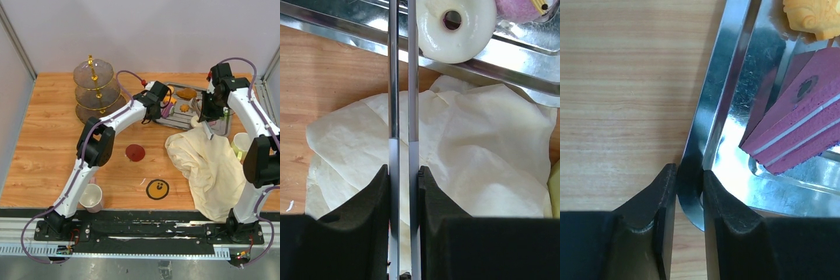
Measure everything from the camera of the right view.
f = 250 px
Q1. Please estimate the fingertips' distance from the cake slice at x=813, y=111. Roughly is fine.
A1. About 74 mm straight-line.

